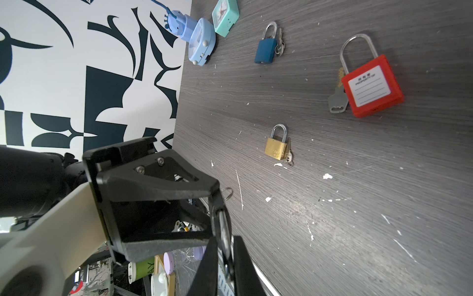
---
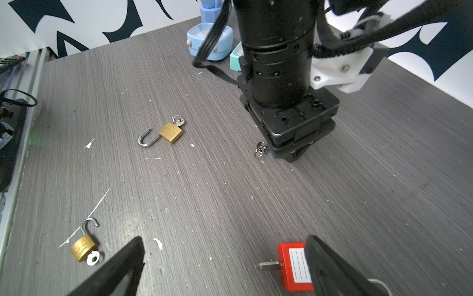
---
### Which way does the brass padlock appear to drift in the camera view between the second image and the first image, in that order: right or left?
right

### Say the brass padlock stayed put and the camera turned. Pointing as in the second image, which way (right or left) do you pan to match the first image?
left

